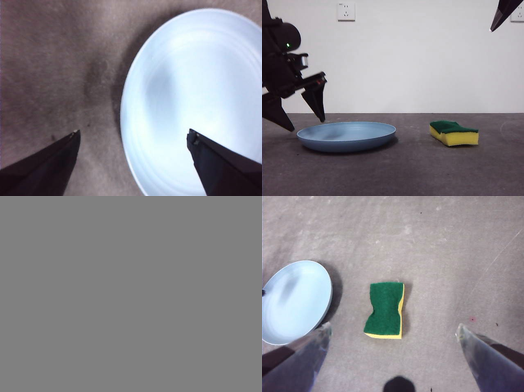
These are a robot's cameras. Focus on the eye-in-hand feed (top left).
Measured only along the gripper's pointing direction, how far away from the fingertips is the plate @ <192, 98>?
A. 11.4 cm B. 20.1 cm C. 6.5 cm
C

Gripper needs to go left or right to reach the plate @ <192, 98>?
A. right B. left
A

